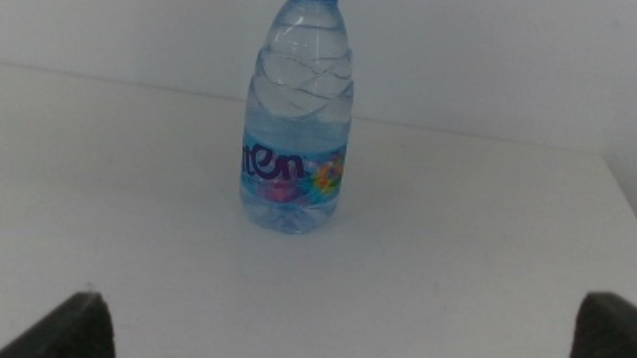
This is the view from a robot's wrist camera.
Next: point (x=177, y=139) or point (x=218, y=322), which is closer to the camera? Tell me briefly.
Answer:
It's point (x=218, y=322).
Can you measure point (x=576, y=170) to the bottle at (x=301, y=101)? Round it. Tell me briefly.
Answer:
Straight line: 30 centimetres.
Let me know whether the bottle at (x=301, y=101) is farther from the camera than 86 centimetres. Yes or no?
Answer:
no
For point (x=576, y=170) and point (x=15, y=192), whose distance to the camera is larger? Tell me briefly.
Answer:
It would be point (x=576, y=170).
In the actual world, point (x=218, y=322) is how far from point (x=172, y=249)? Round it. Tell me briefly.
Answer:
~7 centimetres
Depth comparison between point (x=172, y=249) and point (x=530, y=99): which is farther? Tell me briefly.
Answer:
That would be point (x=530, y=99).
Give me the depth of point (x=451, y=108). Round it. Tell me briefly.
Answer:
Roughly 64 centimetres.
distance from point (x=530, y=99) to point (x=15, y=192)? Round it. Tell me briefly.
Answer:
41 centimetres or so.
